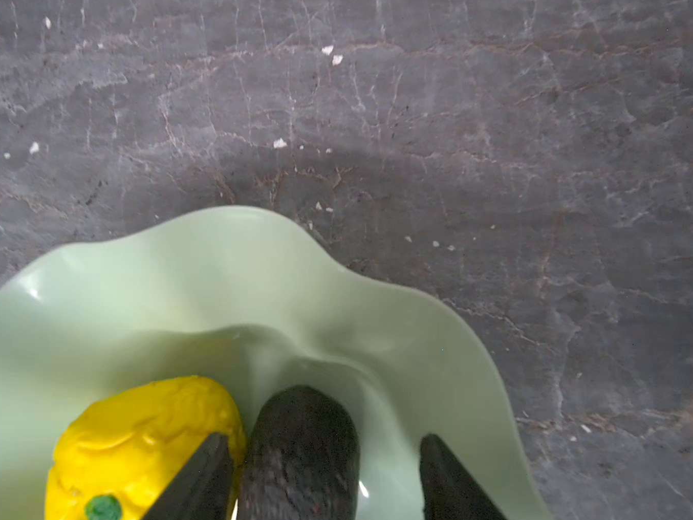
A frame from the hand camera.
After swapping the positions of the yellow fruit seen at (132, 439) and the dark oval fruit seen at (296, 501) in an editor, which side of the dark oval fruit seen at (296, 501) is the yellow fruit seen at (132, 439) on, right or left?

Right.

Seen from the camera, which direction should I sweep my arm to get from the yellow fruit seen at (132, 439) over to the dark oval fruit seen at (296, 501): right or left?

Right.

